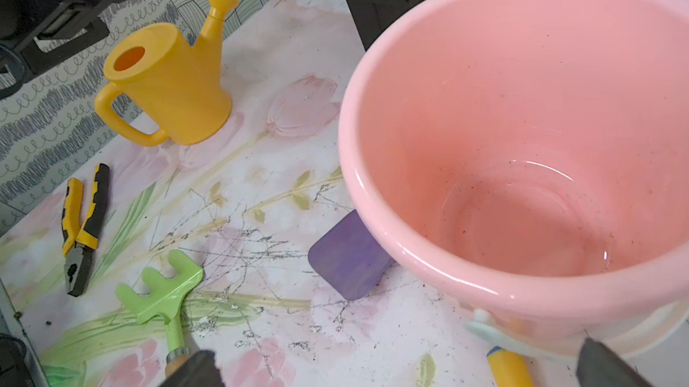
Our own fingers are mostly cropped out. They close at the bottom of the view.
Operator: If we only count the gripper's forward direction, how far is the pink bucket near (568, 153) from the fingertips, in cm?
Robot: approx. 24.0 cm
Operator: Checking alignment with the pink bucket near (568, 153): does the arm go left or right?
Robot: right
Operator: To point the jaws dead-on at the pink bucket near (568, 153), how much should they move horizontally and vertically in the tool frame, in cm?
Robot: right by 15.1 cm; down by 6.4 cm
